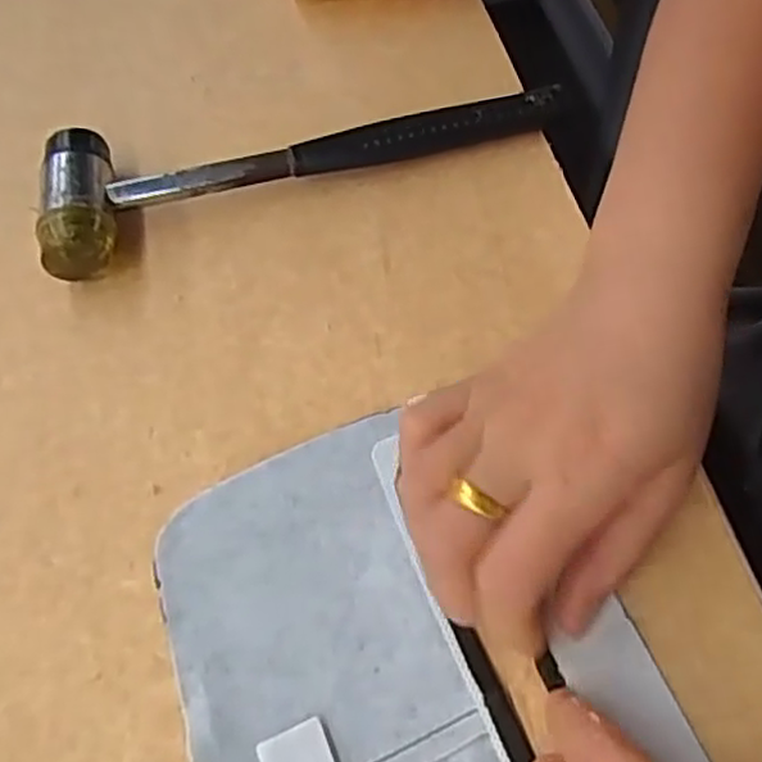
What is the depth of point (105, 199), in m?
0.354
